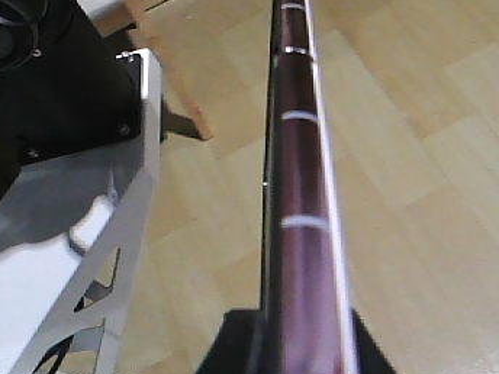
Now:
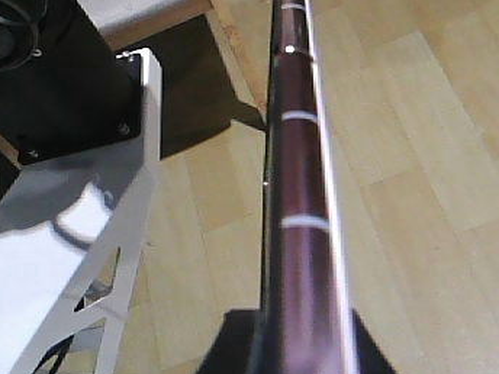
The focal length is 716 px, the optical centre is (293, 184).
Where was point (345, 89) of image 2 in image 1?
hidden
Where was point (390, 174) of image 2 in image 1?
hidden
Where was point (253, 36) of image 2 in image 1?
[178, 49]
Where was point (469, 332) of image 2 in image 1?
[414, 303]
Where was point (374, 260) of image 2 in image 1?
hidden
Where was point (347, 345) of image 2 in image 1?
on the gripper
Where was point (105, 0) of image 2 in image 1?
hidden
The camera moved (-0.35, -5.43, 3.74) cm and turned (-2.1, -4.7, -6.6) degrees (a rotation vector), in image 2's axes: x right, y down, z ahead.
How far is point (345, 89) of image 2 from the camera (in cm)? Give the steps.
Same point in image 1: hidden, so can't triangulate
Depth by eye ≈ 152.5 cm
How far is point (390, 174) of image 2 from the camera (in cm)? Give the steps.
Same point in image 1: hidden, so can't triangulate
Depth by eye ≈ 137.7 cm
